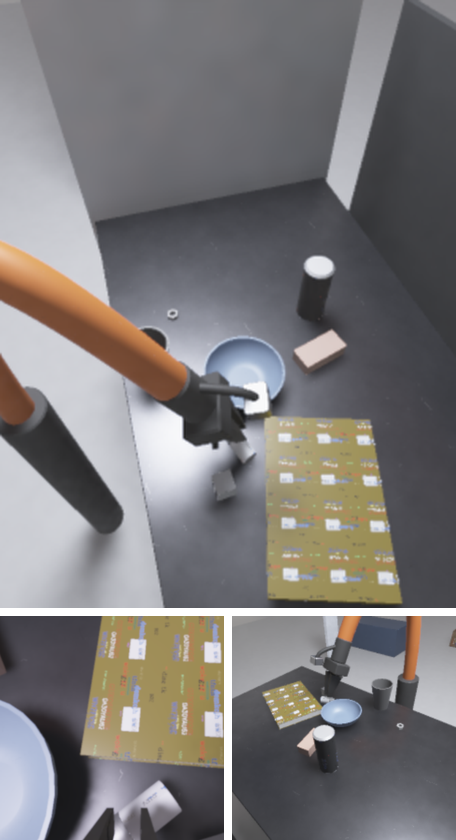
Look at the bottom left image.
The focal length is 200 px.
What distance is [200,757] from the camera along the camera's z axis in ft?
0.441

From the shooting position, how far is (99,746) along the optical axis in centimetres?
15.0

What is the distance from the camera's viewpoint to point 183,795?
0.148 m

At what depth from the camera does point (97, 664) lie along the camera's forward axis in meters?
0.170

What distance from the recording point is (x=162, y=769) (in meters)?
0.157

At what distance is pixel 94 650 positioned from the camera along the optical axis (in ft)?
0.653

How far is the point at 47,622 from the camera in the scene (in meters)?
0.218

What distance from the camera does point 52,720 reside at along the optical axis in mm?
186
